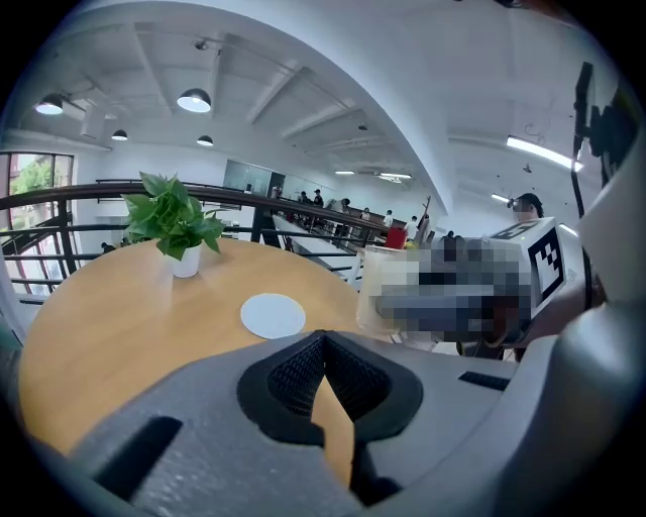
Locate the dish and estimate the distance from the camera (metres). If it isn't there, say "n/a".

(274, 316), 0.33 m

